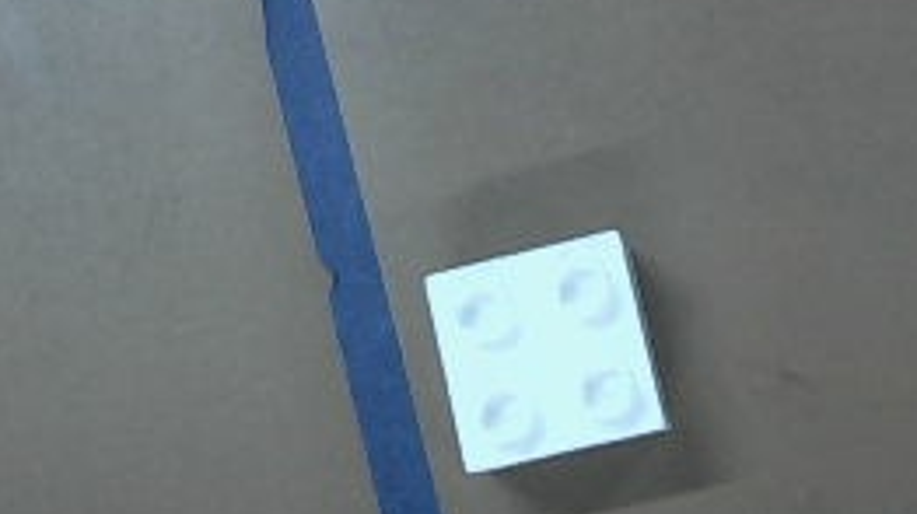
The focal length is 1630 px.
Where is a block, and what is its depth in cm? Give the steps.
Pixel: (540, 330)
Edge pixels: (521, 251), (568, 452)
Size in pixels = √((568 - 521)² + (452 - 251)²) = 206 px
Real size ≈ 3.2 cm
Depth = focal length · real size / size in pixels = 1630 · 3.2 / 206 = 25.3 cm
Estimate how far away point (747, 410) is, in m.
0.265
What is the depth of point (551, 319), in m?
0.252
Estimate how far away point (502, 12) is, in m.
0.280
